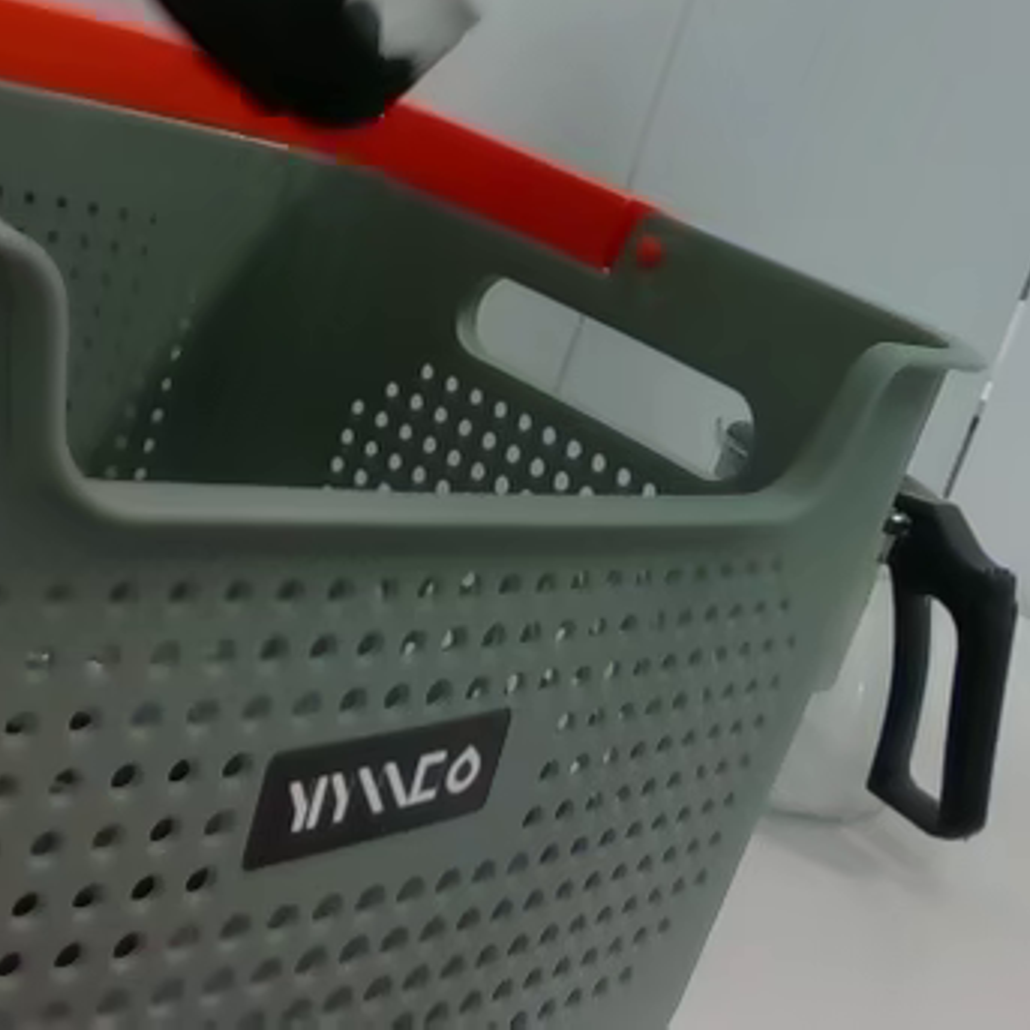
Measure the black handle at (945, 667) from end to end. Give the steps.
Actual size ≈ 10.9 cm
Edges: (931, 837), (958, 511)
Size in the image = √((958 − 931)² + (837 − 511)²) = 327 px
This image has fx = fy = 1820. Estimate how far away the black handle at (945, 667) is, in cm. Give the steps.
Distance from the camera = focal length × actual size ÷ size in the image = 1820 × 10.9 ÷ 327 = 60.7 cm
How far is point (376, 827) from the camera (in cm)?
32.5
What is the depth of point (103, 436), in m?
0.563
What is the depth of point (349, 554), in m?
0.295
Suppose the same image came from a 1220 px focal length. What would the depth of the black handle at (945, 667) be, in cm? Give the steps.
Distance from the camera = focal length × actual size ÷ size in the image = 1220 × 10.9 ÷ 327 = 40.7 cm
